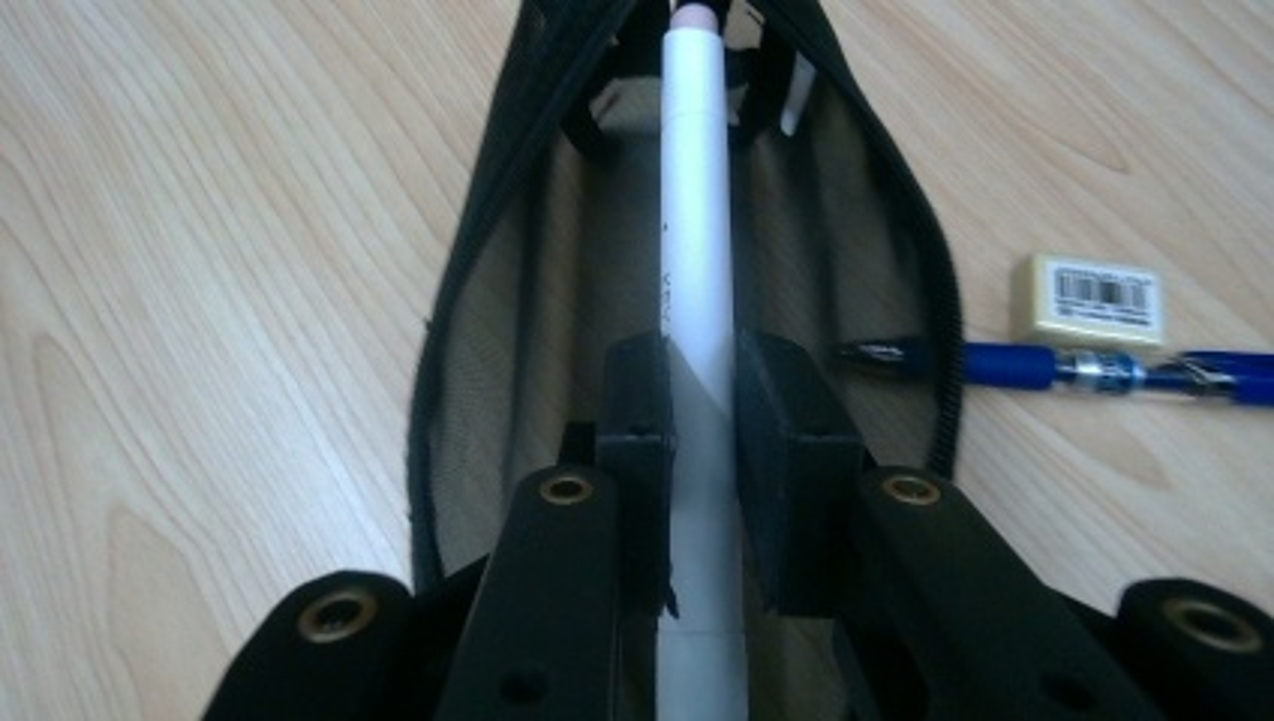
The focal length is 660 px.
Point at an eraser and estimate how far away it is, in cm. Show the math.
Position in the image: (1086, 301)
Opposite edges: (1087, 348), (1091, 263)
Size in the image = √((1091 - 1087)² + (348 - 263)²) = 85 px
Physical size ≈ 2.2 cm
Depth = focal length · physical size / size in the image = 660 · 2.2 / 85 = 17.1 cm
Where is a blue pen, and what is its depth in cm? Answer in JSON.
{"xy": [1206, 374], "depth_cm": 16.6}
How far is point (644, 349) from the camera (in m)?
0.102
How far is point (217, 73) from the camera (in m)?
0.212
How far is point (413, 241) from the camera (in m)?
0.190
